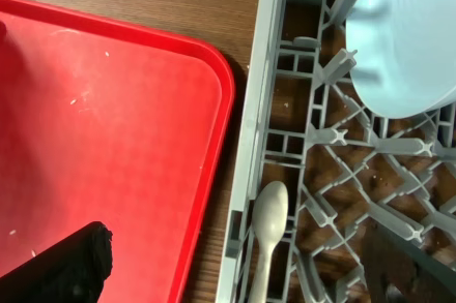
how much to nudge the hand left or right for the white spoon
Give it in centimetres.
right 2.9 cm
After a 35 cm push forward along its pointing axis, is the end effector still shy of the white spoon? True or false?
false
